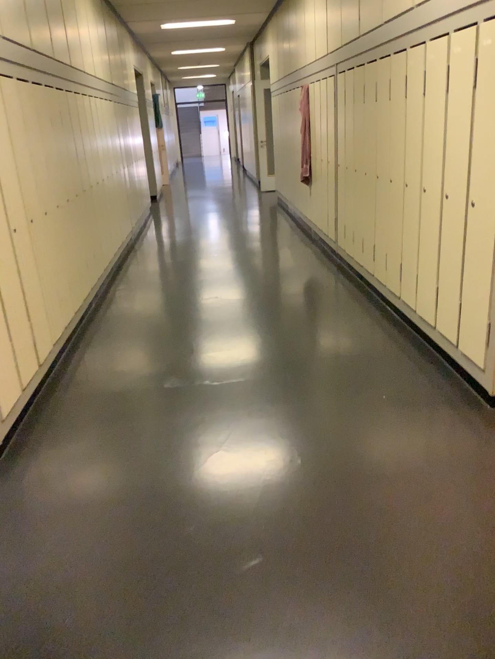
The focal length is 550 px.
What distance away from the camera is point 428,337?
353 cm

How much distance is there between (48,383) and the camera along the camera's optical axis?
3354mm

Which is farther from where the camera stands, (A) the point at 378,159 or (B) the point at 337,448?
(A) the point at 378,159

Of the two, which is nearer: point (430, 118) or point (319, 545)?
point (319, 545)

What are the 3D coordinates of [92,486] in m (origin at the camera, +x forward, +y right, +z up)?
(2.38, -0.66, -0.71)

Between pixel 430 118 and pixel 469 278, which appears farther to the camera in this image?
pixel 430 118

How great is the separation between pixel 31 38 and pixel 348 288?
9.78 feet

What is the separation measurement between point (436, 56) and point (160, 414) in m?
2.39

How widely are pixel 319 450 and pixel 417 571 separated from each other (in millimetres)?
774

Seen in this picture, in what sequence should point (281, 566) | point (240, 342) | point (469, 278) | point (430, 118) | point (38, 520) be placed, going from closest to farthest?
point (281, 566)
point (38, 520)
point (469, 278)
point (430, 118)
point (240, 342)

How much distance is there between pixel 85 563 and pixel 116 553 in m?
0.11

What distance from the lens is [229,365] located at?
3.45m

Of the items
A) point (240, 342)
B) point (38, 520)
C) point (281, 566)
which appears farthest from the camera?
point (240, 342)

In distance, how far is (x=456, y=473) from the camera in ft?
7.47

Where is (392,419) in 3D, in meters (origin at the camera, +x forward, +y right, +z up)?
(2.71, 0.72, -0.48)

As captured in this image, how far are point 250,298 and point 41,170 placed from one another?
190 cm

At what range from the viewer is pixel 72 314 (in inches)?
157

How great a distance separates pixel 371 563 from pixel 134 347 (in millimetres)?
2391

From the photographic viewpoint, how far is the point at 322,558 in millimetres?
1901

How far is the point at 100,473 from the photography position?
8.09ft

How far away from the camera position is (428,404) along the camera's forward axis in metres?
2.83

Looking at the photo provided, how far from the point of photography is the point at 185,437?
2.70 metres

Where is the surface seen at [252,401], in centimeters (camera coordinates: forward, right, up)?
(300, 3, -43)
